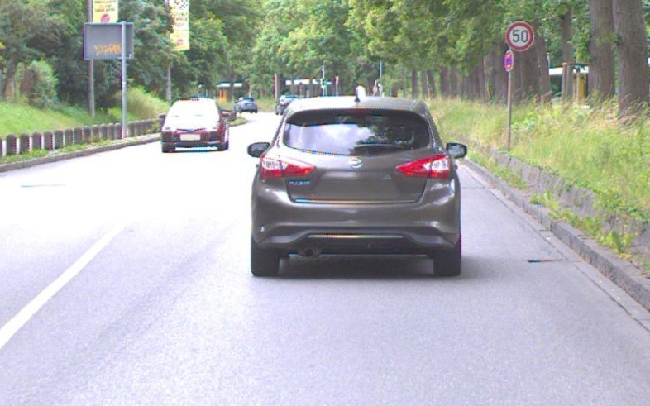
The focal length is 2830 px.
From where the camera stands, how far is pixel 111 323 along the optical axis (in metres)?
18.9

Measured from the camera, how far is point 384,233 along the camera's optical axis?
22580 mm

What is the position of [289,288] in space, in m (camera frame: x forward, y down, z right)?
(22.63, 0.68, -0.28)

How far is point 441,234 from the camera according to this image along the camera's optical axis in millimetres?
22512

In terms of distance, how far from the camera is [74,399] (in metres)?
14.3

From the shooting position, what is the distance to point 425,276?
24204 millimetres

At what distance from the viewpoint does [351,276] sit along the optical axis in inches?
948

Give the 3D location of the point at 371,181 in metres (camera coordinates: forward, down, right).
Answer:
(22.56, -0.17, 0.37)

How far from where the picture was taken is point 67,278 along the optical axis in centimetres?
2373

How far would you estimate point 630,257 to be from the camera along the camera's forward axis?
80.9ft

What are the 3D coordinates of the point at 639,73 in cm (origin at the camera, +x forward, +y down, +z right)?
(6010, -275, 670)

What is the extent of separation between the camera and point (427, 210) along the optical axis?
22655 mm
